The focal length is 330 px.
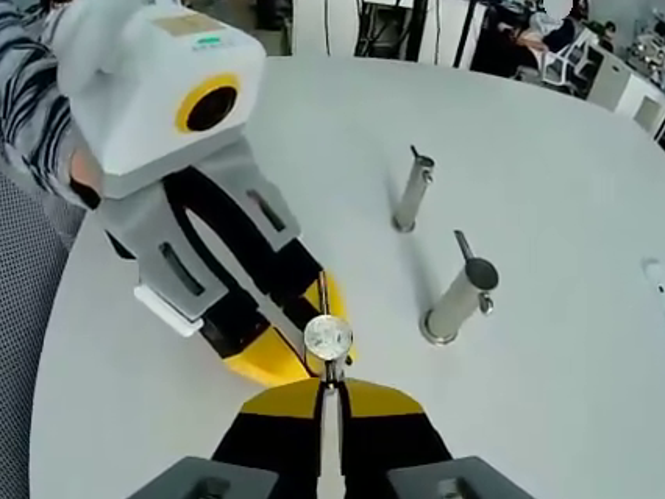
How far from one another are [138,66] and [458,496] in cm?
13.5

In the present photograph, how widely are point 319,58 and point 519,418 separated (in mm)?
524

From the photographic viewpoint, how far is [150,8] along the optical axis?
83 mm

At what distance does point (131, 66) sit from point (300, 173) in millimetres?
208

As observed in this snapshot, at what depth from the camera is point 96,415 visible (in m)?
0.14

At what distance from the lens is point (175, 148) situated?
11.2 cm

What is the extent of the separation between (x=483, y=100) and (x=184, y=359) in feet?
1.64

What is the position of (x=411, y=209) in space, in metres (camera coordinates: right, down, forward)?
(0.056, -0.028, 0.230)

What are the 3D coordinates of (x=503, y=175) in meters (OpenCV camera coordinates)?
(0.182, -0.076, 0.311)

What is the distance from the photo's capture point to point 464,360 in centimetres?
18.8

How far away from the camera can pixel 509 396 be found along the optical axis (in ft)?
0.57

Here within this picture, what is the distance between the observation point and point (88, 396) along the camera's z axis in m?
0.15

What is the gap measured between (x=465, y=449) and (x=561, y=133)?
0.48 metres

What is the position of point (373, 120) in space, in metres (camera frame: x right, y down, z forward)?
(0.047, -0.142, 0.347)

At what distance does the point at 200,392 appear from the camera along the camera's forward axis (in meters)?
0.16

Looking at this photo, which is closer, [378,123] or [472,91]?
[378,123]

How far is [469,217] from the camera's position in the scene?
266mm

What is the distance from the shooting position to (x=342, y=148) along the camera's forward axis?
1.007 ft

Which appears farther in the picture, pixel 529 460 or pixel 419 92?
pixel 419 92

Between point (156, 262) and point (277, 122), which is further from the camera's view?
point (277, 122)

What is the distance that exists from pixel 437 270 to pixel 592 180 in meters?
0.32

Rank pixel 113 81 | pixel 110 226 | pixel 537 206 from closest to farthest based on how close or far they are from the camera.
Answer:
pixel 113 81 < pixel 110 226 < pixel 537 206

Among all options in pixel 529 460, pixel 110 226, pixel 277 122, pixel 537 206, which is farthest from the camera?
pixel 277 122
